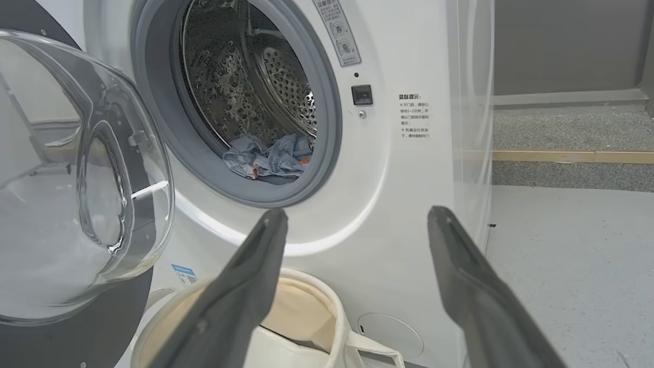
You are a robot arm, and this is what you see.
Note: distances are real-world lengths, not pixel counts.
Euclidean point (414, 215)–point (99, 39)	52 cm
sensor-to-point (414, 215) distance	42 cm
distance point (528, 106) to point (328, 35)	105 cm
closest between point (249, 26) and point (99, 39)	point (99, 39)
nearest pick (point (301, 162), point (328, 35))	point (328, 35)
point (528, 106) vs point (296, 16) depth delta	78 cm
